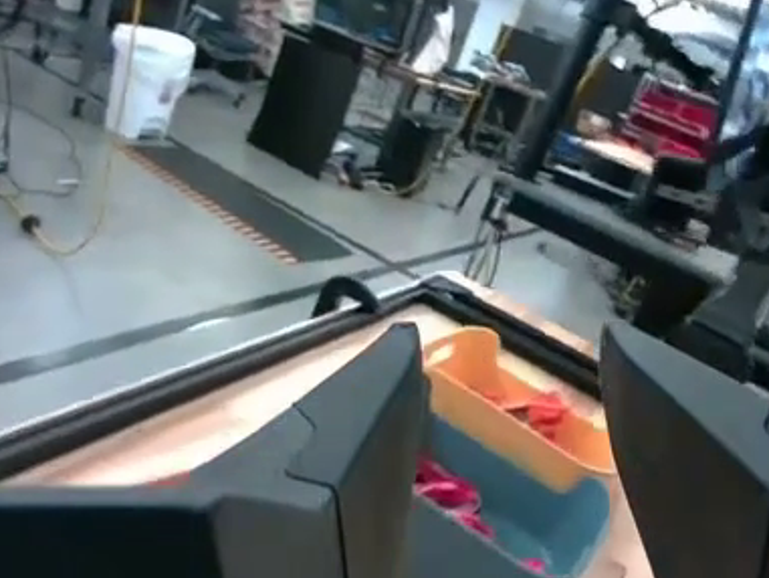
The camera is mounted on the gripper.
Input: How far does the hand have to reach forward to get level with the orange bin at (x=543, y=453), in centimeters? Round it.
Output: I'd say 33 centimeters.
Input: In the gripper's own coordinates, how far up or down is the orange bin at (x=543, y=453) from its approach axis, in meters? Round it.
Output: You'd move 0.28 meters down.
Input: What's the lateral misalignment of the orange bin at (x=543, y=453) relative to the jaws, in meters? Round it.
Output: Looks like 0.06 meters right.
